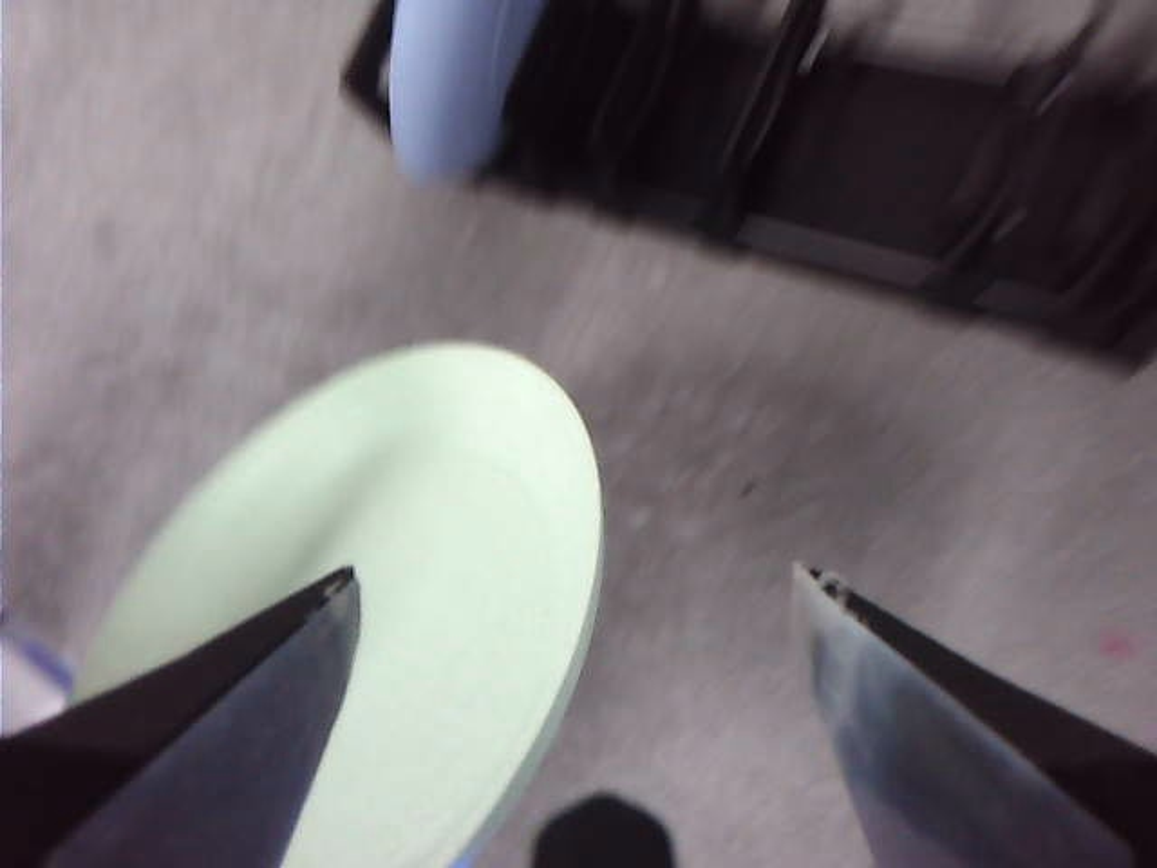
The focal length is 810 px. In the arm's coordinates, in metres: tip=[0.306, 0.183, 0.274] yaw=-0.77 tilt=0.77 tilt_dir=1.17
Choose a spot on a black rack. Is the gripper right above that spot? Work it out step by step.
Black rack: at (966, 188)
Spot straight below the gripper: (779, 674)
Error right in the image ~ 0.102 m
Error up in the image ~ 0.212 m
Image right, in the arm's axes = (cos(yaw), sin(yaw)) = (cos(-0.77), sin(-0.77)) = (0.718, -0.696)
Image up, in the arm's axes = (-sin(yaw), cos(yaw)) = (0.696, 0.718)
Move = error right * image right + error up * image up = 0.102 * (0.718, -0.696) + 0.212 * (0.696, 0.718) = (0.221, 0.081) m
New position = tip + move = (0.306, 0.183) + (0.221, 0.081) = (0.527, 0.264) m
Length of the move = sqrt(0.221**2 + 0.081**2) = 0.235 m
Lined up (within 0.02 m)? 0.235 >= 0.02, so no
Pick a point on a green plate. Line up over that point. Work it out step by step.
Green plate: at (436, 469)
Spot straight below the gripper: (779, 674)
Error right in the image ~ -0.109 m
Error up in the image ~ 0.070 m
Image right, in the arm's axes = (cos(yaw), sin(yaw)) = (cos(-0.77), sin(-0.77)) = (0.718, -0.696)
Image up, in the arm's axes = (-sin(yaw), cos(yaw)) = (0.696, 0.718)
Move = error right * image right + error up * image up = -0.109 * (0.718, -0.696) + 0.070 * (0.696, 0.718) = (-0.030, 0.126) m
New position = tip + move = (0.306, 0.183) + (-0.030, 0.126) = (0.276, 0.309) m
Length of the move = sqrt((-0.030)**2 + 0.126**2) = 0.130 m
Lined up before the move (within 0.02 m)? 0.130 >= 0.02, so no
